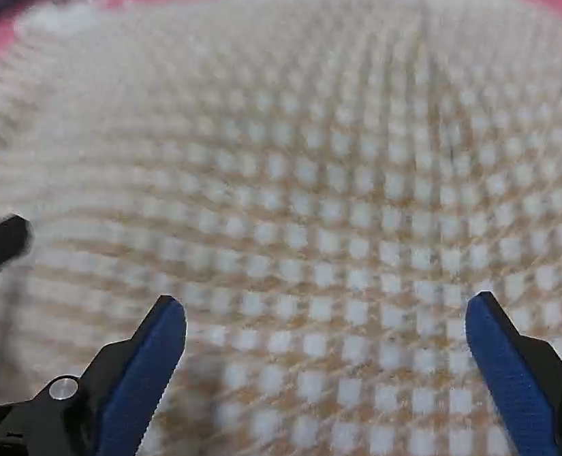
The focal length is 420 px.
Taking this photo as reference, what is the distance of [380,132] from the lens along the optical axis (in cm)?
16.5

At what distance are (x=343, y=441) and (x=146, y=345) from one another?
6.9cm

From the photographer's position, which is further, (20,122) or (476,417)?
(20,122)

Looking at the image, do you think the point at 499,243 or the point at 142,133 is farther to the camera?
the point at 142,133

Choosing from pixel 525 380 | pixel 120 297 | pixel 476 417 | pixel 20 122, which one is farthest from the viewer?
pixel 20 122

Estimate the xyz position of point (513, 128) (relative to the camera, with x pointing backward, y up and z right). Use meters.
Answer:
(-0.155, 0.042, 0.099)

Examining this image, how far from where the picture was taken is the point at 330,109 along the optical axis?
0.567 feet

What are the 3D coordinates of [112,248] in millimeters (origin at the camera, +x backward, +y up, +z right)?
(-152, -9, -65)

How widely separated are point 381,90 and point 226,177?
78 millimetres

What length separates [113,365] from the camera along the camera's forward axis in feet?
0.278

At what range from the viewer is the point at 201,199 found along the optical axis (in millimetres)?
161

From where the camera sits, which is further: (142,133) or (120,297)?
(142,133)

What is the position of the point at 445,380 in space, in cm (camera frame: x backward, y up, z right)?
(-12.0, -4.9, 5.1)

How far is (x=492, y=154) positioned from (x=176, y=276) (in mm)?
132

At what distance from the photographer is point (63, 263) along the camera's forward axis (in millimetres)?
155

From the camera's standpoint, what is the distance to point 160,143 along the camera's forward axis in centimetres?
17.5

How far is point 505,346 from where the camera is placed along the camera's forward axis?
8.7 centimetres

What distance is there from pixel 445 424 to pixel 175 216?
0.396ft

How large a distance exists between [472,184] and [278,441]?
11.9 cm

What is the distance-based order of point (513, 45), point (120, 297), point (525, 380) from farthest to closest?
point (513, 45)
point (120, 297)
point (525, 380)

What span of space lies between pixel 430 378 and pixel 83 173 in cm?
16.4

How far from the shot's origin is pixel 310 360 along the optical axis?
131mm

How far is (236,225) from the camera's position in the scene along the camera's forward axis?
6.15 inches
